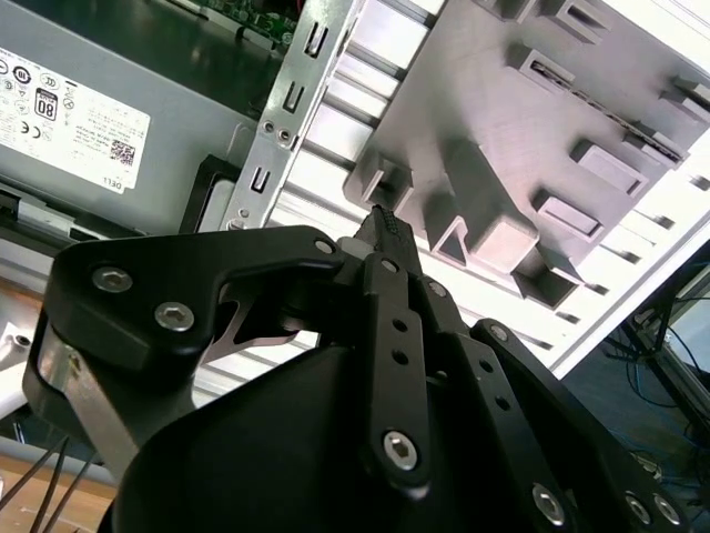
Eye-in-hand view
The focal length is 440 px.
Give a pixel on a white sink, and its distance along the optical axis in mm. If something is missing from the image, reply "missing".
missing

Say the depth of the label. (Unit: mm)
If something is missing from the image, reply "missing".
About 187 mm

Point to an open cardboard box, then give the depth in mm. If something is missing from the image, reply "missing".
missing

